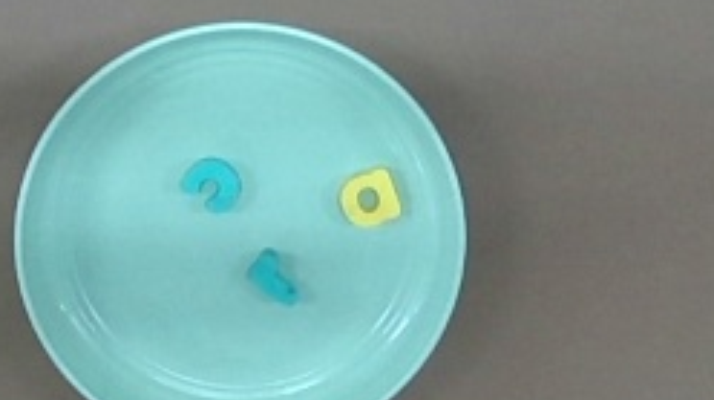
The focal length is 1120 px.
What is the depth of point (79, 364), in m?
0.50
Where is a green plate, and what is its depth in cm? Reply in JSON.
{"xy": [226, 320], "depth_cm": 51.4}
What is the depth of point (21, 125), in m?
0.50
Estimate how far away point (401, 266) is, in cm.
51.0
